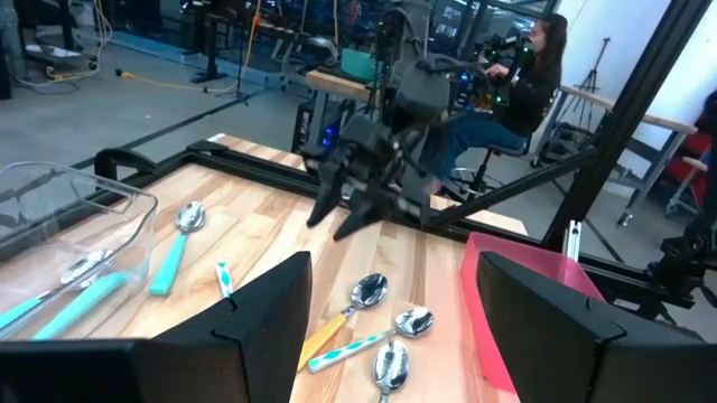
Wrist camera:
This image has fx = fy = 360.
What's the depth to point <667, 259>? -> 68.2 centimeters
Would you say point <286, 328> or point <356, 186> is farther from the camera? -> Point <356, 186>
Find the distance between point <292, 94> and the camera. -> 463.6 centimeters
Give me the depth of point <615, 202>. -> 400.3 centimeters
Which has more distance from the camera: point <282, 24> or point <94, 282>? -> Point <282, 24>
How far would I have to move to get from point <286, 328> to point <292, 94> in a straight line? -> 485.7 centimeters
